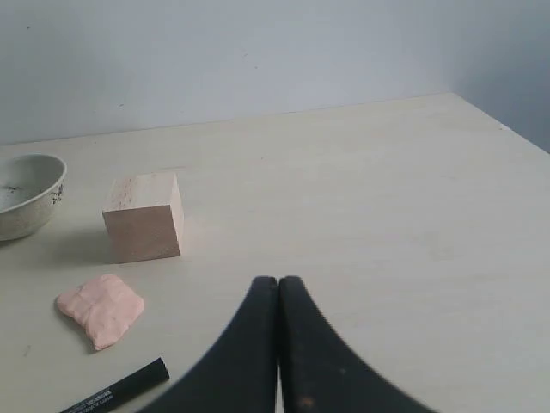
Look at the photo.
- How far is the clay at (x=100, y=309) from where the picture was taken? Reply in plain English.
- 0.349 m or so.
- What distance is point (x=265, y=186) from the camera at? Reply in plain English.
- It's about 0.513 m away.
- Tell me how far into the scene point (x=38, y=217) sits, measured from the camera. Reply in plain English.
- The camera is 0.438 m from point (x=38, y=217).
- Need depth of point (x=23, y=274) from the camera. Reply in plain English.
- Roughly 0.402 m.
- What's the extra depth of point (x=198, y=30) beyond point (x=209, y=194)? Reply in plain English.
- Point (x=198, y=30) is farther by 0.108 m.
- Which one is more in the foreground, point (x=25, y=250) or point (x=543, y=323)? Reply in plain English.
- Looks like point (x=543, y=323).
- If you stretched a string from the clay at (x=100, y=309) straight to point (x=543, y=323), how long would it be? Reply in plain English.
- About 0.348 m.
